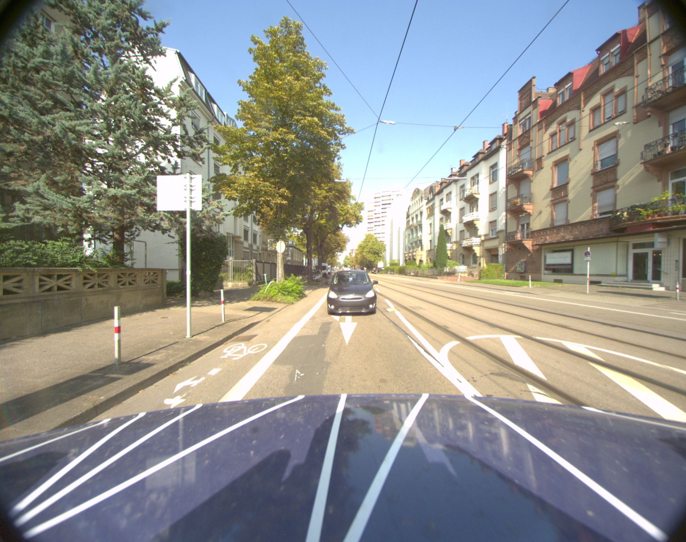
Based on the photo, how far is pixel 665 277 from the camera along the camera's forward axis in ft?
46.9

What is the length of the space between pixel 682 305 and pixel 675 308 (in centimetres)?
94

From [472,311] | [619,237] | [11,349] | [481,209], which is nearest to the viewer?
[11,349]

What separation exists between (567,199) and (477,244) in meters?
13.0

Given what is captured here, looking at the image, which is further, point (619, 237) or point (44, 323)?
point (619, 237)

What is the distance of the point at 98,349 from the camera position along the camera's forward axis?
4.76m

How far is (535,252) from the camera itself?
2367cm

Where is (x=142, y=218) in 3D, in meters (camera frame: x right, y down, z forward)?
(-5.80, -1.60, 6.93)

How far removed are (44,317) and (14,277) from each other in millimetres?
999

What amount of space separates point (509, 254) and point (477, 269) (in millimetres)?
5740

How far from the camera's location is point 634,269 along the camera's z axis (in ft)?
63.3

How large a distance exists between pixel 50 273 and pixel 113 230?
1603mm

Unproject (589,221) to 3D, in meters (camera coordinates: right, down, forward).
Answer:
(18.90, -4.02, 18.60)

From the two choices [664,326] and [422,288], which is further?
[422,288]

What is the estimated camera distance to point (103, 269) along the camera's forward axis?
706cm

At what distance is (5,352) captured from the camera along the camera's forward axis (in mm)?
4464

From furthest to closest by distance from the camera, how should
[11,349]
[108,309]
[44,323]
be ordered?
[108,309], [44,323], [11,349]

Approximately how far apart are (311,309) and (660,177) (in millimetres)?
22135

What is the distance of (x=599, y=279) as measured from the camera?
58.7 ft

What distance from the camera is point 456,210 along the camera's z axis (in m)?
39.1

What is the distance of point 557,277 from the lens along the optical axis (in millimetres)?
21282

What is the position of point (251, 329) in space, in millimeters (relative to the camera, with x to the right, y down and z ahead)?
(-2648, 1589, 6855)
